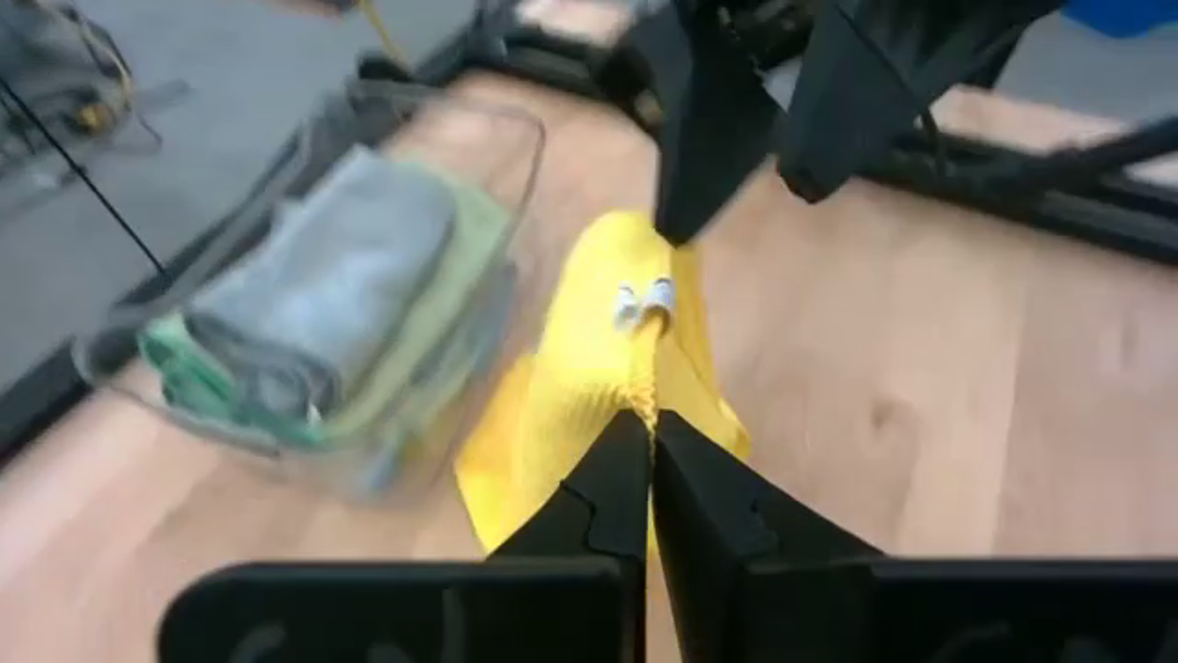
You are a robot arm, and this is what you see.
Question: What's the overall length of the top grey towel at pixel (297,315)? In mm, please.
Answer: 174 millimeters

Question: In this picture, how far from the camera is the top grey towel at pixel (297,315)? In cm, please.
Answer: 30.6 centimeters

